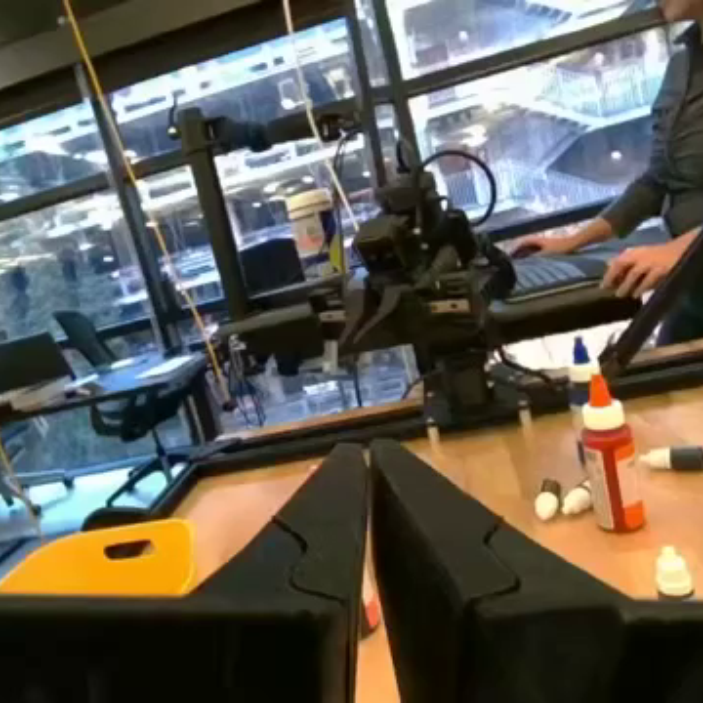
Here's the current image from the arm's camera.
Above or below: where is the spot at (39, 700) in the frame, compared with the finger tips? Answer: In the frame, the spot at (39, 700) is below the finger tips.
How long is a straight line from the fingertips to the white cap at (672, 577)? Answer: The gap is 37.2 centimetres.
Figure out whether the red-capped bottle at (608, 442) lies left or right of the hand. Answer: Right!
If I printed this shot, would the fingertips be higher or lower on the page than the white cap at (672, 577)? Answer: The fingertips are higher in the shot.
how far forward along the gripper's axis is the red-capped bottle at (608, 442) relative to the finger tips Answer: 30.8 centimetres or so.
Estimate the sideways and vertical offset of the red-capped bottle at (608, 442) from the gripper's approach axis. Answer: You'd move 20.2 centimetres right and 15.7 centimetres down.
